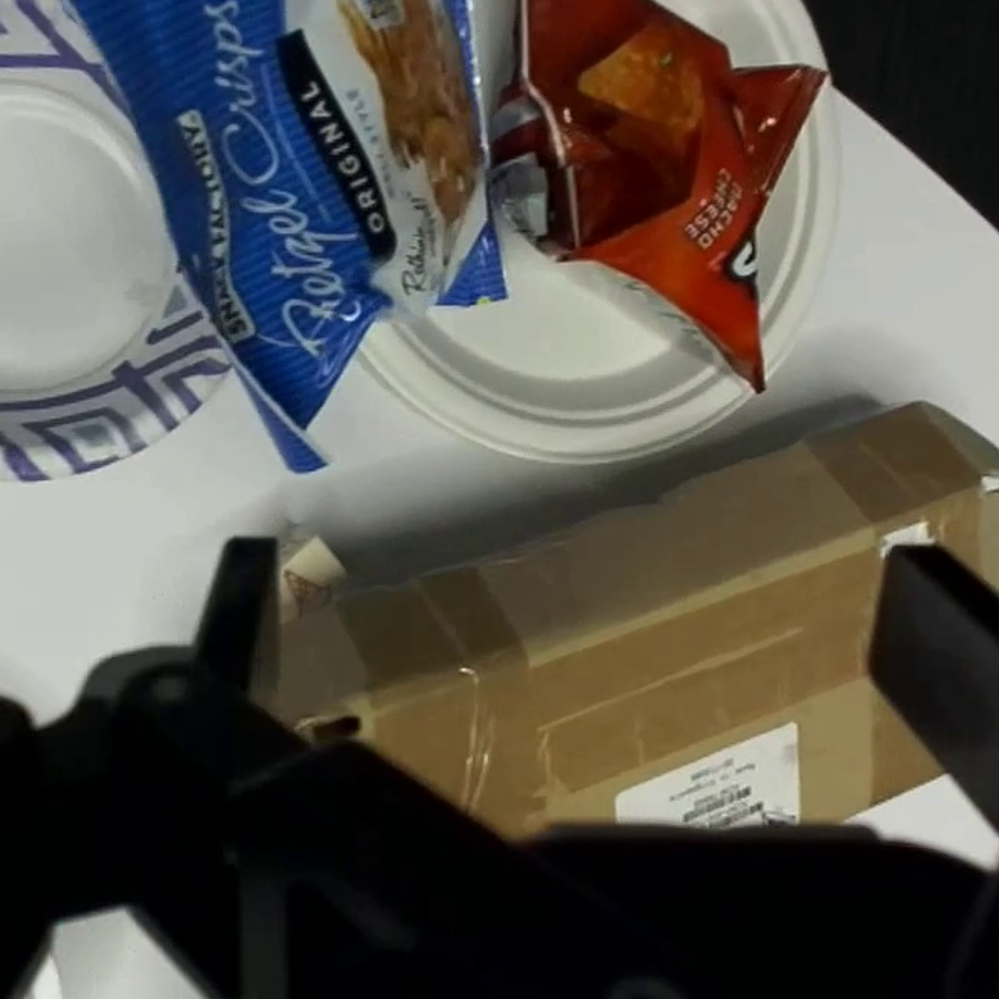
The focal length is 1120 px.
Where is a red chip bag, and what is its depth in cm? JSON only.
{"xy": [662, 160], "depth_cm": 36.2}
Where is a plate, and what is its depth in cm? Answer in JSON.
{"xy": [568, 427], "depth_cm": 40.8}
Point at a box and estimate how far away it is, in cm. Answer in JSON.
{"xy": [691, 618], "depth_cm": 36.1}
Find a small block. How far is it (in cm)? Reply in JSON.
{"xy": [308, 572], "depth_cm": 37.1}
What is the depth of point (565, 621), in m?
0.352
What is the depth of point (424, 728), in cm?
33.7
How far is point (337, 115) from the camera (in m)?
0.311
